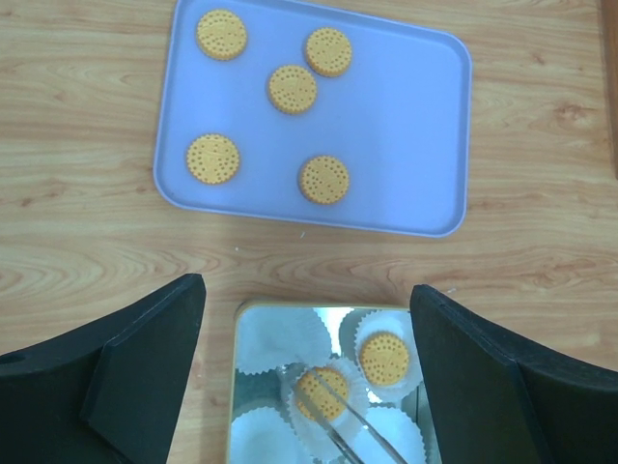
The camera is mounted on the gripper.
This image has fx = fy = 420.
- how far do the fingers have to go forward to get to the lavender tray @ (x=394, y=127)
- 28 cm or so.
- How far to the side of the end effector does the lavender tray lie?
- Just about 9 cm right.
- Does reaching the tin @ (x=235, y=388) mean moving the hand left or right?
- Hmm, left.
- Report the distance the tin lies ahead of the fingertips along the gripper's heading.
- 5 cm in the pointing direction.
